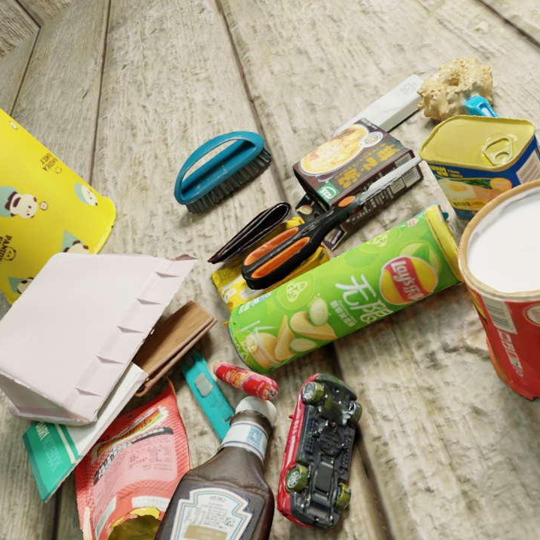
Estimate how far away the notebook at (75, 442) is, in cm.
73.8
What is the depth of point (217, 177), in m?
0.890
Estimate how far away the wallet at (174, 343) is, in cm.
75.0
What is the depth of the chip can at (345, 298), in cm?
62.0
